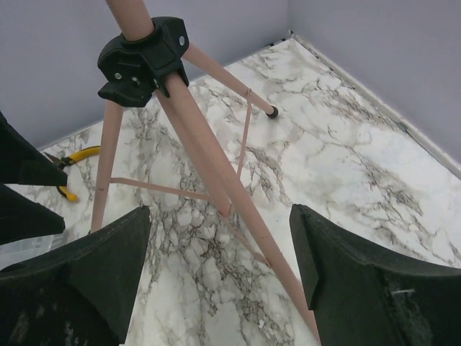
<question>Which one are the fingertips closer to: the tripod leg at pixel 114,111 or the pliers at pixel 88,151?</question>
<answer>The tripod leg.</answer>
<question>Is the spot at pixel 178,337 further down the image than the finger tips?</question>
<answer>Yes.</answer>
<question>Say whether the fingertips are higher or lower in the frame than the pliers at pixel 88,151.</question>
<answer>Lower.</answer>
